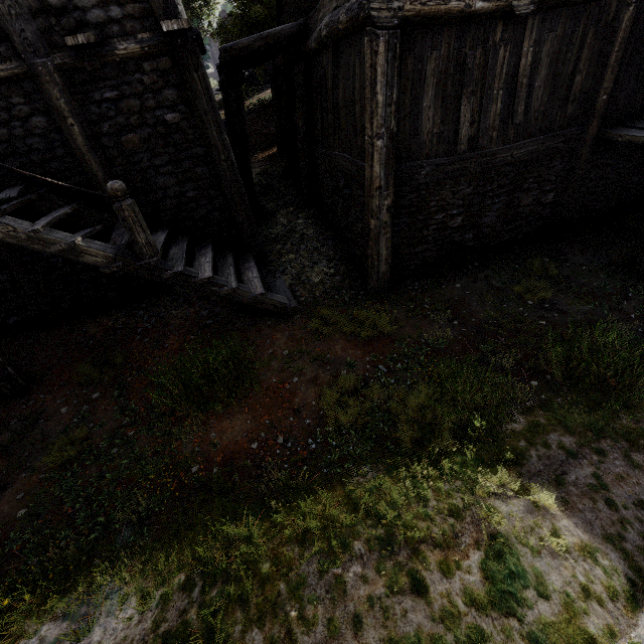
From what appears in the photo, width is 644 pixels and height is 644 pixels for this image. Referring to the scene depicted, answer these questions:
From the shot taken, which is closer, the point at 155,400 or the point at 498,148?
the point at 155,400

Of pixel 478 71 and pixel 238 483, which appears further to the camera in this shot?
pixel 478 71

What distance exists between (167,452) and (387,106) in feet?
22.0

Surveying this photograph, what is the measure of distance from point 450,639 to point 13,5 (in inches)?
407

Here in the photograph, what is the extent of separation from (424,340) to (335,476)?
10.2 feet

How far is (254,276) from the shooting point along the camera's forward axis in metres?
7.47

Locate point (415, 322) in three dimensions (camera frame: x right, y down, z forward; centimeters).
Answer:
(191, 1, 661)

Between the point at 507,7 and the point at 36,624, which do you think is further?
the point at 507,7

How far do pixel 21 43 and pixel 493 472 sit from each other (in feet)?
32.3

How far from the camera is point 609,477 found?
373 cm

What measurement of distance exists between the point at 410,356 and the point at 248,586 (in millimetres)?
4081

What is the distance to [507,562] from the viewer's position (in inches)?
128

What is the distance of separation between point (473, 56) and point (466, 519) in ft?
23.9

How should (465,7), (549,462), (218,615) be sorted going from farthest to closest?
(465,7) → (549,462) → (218,615)

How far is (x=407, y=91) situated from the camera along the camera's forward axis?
5.74 m

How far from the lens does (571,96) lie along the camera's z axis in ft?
21.7

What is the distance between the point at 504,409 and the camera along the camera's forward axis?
4.61 meters

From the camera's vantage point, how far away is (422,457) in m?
4.32

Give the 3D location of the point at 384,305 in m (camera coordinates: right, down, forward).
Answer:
(1.39, -0.37, 7.12)

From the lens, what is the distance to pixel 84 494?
459 cm

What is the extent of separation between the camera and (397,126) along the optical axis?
5996mm

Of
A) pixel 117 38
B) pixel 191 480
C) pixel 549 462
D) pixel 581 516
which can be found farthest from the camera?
pixel 117 38

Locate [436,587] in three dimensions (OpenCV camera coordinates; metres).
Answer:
(1.13, 2.62, 3.19)
